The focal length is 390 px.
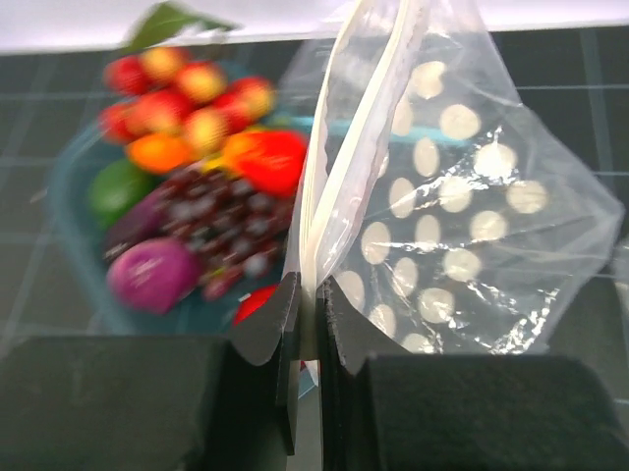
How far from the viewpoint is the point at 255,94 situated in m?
0.359

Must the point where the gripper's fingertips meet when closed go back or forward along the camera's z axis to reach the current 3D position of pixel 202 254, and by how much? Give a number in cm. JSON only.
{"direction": "forward", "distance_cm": 19.9}

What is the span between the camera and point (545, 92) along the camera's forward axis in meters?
0.426

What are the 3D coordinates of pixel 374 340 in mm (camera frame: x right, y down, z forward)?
(12, 22, 80)

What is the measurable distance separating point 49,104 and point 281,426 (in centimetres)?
63.8

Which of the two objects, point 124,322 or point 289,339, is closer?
point 289,339

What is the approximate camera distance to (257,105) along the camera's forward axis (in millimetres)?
359

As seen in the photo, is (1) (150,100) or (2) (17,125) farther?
(2) (17,125)

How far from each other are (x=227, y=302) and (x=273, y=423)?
0.348 m

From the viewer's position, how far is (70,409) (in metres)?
0.031

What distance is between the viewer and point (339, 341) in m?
0.079

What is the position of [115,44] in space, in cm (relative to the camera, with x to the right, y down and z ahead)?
(-29.8, -28.3, 56.5)

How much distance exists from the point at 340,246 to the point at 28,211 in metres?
0.516

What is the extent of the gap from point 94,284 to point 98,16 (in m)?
0.417

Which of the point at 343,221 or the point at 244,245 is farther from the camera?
the point at 244,245

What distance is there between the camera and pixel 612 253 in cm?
35.7

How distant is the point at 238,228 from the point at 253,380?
297 mm

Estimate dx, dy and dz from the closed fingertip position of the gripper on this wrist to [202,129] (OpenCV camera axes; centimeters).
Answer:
(-9.1, -10.6, 17.0)

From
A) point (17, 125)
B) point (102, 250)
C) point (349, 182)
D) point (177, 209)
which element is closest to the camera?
point (349, 182)

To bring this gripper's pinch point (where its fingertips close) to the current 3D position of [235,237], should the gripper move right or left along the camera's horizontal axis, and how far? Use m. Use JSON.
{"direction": "left", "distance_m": 0.067}

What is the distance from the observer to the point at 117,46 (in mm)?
563

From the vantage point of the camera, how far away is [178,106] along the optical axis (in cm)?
32.8

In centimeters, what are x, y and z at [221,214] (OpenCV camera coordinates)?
(-8.0, -1.7, 32.5)

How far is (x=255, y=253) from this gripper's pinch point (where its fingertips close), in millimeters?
192

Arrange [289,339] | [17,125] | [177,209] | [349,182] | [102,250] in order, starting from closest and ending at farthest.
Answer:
[289,339]
[349,182]
[177,209]
[102,250]
[17,125]

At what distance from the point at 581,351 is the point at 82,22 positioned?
740 mm

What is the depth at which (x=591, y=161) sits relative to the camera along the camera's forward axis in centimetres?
39.1
